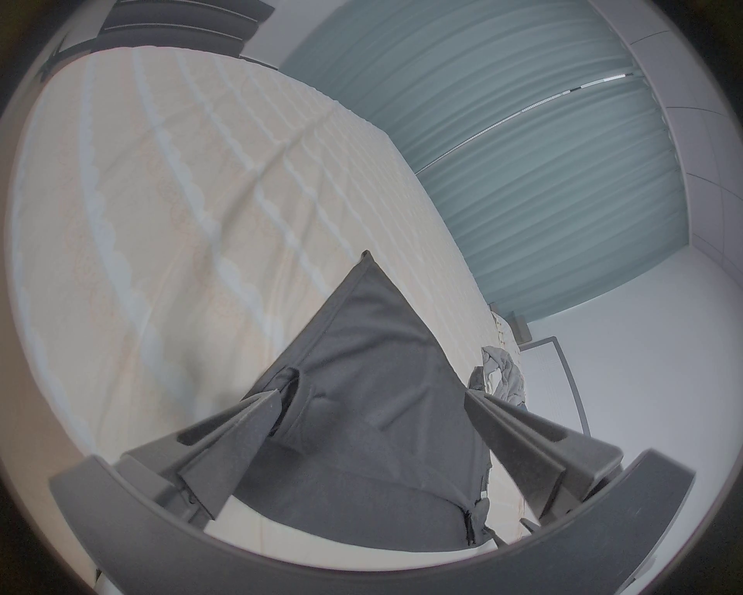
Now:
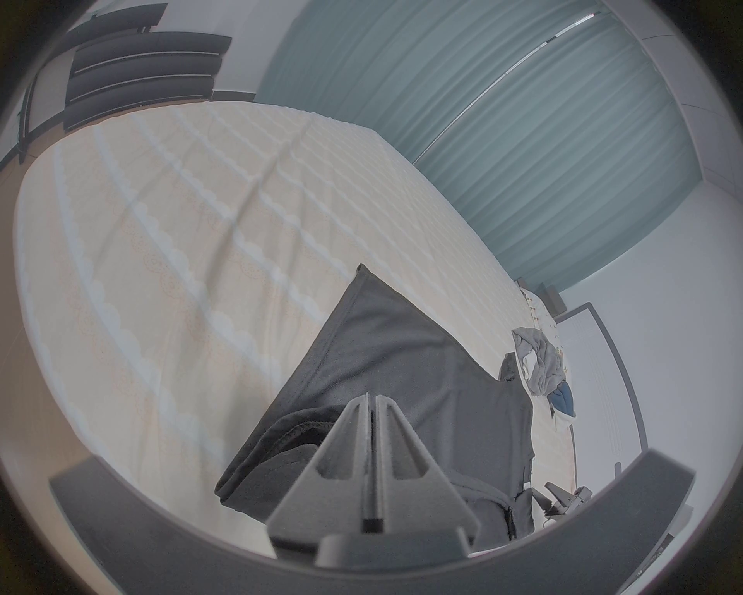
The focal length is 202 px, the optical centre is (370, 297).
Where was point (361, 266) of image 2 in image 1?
[367, 252]
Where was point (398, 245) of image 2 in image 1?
[397, 243]
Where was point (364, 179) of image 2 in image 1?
[374, 176]
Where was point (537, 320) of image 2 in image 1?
[503, 344]
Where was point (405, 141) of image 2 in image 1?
[412, 152]
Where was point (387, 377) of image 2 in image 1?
[380, 361]
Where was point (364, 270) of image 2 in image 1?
[369, 256]
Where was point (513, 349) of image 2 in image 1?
[481, 364]
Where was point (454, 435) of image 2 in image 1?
[429, 429]
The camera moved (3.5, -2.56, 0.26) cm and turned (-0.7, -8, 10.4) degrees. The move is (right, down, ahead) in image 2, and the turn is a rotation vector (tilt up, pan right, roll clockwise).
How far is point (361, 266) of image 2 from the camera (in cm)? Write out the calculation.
Match in image 1: (367, 252)
Lens distortion: small
With the camera's turn undone = (367, 252) rotated by (0.7, 8, -10.4) degrees = (387, 248)
Shift in x = 387 - 361 = 26 px
Pixels from centre = 387 - 370 = 17 px
Depth = (focal length * move right - pixels from centre * move ahead) / shift = (202 * 3.5 - 17 * 0.26) / 26 = (707 - 4.42) / 26 = 702.58 / 26 = 27.0 cm
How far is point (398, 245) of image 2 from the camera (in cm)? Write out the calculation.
Match in image 1: (397, 243)
Lens distortion: small
With the camera's turn undone = (397, 243) rotated by (0.7, 8, -10.4) degrees = (416, 232)
Shift in x = 416 - 398 = 18 px
Pixels from centre = 416 - 370 = 46 px
Depth = (focal length * move right - pixels from centre * move ahead) / shift = (202 * 3.5 - 46 * 0.26) / 18 = (707 - 11.96) / 18 = 695.04 / 18 = 38.6 cm
